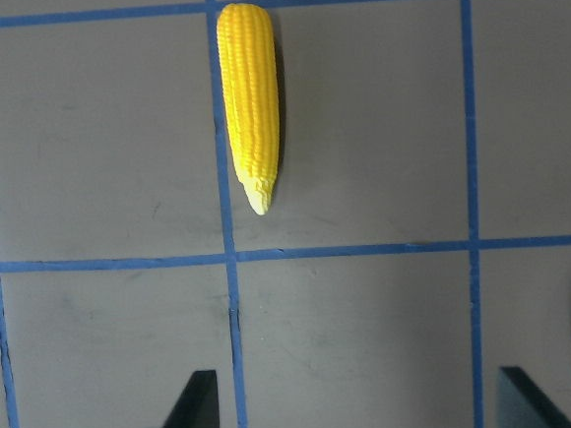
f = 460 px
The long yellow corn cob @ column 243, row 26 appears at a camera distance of 39.7 cm.
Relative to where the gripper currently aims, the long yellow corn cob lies 7.7 cm left and 19.6 cm up.
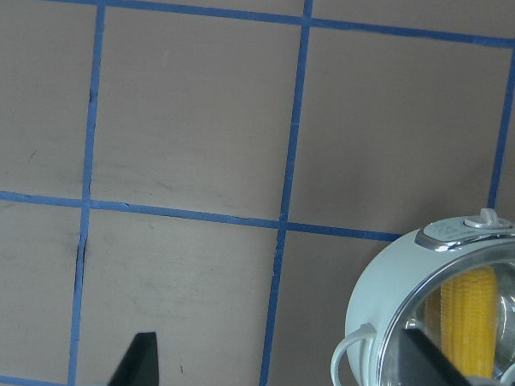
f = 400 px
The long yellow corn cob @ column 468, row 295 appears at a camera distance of 38.2 cm.
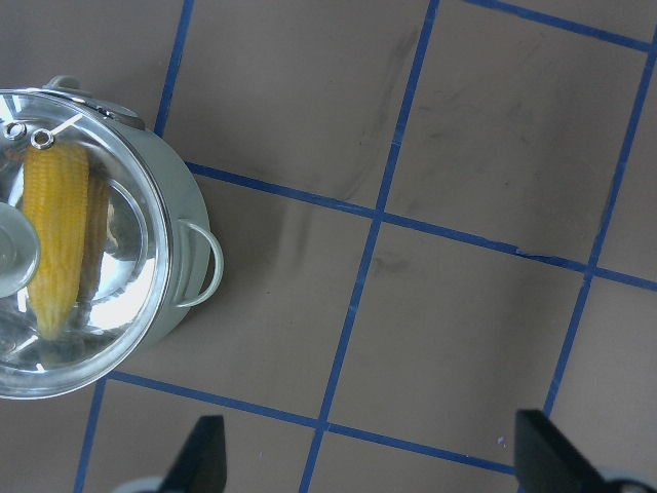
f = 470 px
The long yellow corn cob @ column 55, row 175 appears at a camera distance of 40.7 cm.
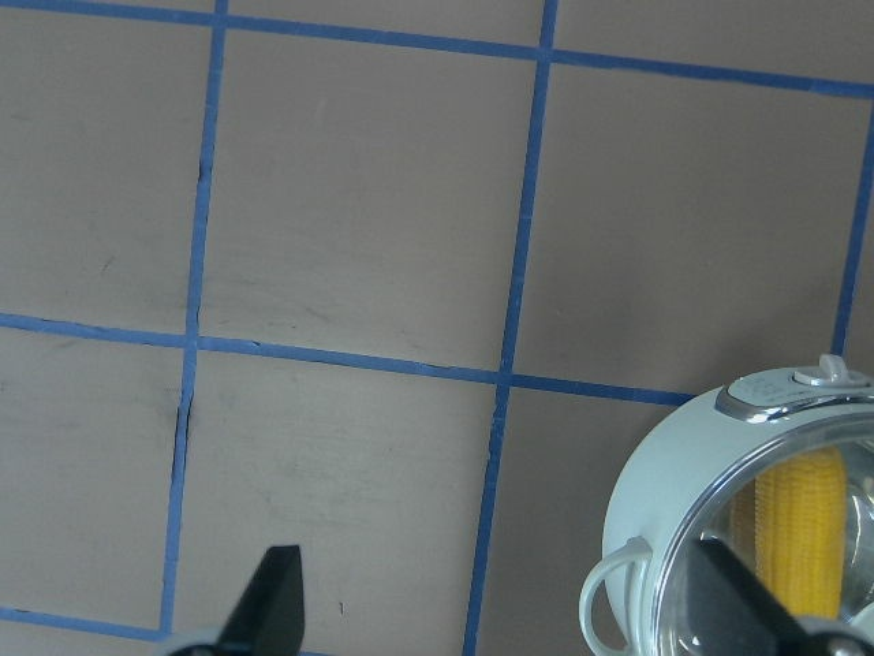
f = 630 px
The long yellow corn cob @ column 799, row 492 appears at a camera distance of 38.2 cm.
